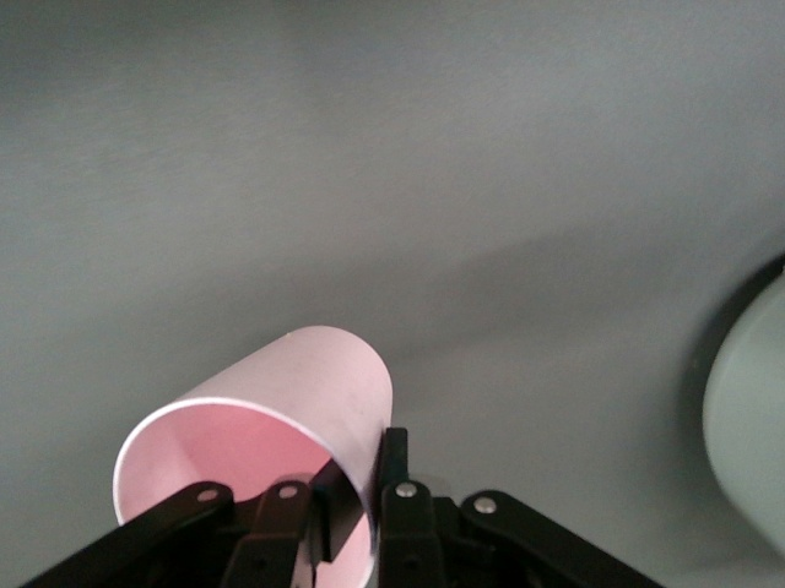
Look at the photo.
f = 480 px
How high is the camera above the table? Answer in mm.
300mm
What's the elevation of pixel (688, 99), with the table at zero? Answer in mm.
0mm
